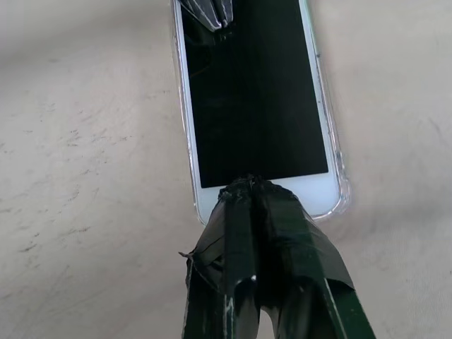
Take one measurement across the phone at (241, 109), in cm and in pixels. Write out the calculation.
Physical size ≈ 5.9 cm
Opposite edges: (183, 117), (325, 98)
Size in pixels = √((325 − 183)² + (117 − 98)²) = 143 px
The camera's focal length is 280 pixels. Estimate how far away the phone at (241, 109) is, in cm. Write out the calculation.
Depth = focal length × physical size / size in pixels = 280 × 5.9 / 143 = 11.6 cm
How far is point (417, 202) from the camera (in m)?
0.11
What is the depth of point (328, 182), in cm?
11.2
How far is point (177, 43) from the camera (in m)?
0.12
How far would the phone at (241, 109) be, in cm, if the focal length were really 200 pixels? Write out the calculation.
Depth = focal length × physical size / size in pixels = 200 × 5.9 / 143 = 8.3 cm
